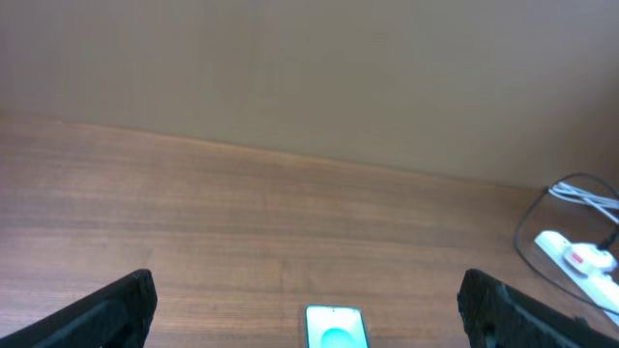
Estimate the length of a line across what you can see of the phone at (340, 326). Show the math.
Actual size ≈ 6.7 cm
Opposite edges: (307, 326), (364, 326)
Size in the image = 364 − 307 = 57 px
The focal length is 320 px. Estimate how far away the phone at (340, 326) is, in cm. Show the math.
Distance from the camera = focal length × actual size / size in the image = 320 × 6.7 / 57 = 37.6 cm
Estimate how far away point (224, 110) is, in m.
0.586
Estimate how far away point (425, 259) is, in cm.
48.8
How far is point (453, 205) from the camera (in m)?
0.645
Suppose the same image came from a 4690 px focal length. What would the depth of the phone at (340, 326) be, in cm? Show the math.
Distance from the camera = focal length × actual size / size in the image = 4690 × 6.7 / 57 = 551.3 cm
